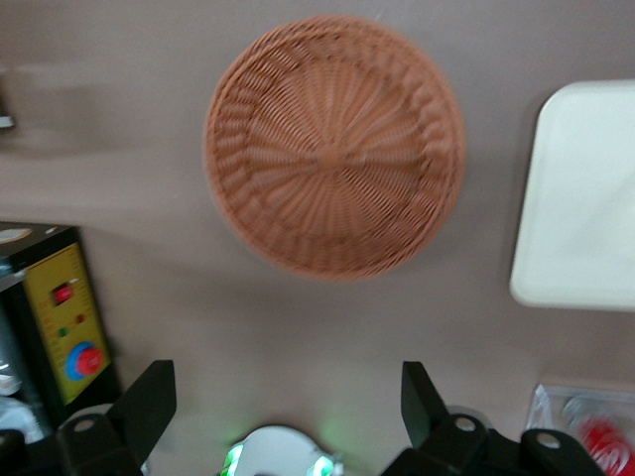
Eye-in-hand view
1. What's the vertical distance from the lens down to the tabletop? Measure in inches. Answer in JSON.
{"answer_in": 19}
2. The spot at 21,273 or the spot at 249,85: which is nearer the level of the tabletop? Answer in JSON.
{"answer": "spot at 249,85"}
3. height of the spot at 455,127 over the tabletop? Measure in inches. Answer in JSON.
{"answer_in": 2}
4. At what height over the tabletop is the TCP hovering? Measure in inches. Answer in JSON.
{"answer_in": 14}
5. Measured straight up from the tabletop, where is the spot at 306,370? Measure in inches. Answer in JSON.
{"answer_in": 0}
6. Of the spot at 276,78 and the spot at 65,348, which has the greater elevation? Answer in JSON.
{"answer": "spot at 65,348"}
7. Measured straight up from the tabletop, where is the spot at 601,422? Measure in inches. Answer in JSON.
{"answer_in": 2}
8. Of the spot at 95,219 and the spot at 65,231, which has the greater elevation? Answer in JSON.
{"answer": "spot at 65,231"}
